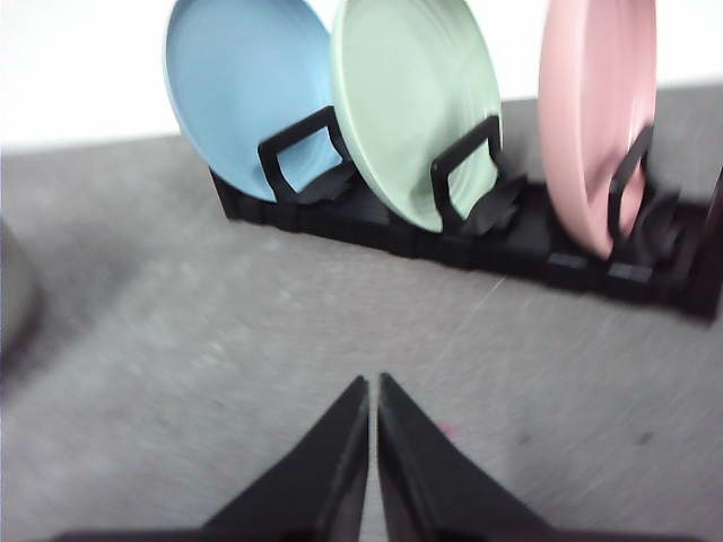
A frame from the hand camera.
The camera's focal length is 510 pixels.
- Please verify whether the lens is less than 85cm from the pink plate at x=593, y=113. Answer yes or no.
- yes
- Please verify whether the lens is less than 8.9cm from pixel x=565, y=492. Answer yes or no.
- no
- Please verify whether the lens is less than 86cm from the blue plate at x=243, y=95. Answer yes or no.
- yes
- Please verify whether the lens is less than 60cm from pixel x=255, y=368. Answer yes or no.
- yes
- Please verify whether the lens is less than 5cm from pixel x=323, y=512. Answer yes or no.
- no
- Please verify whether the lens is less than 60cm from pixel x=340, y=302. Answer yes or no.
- yes
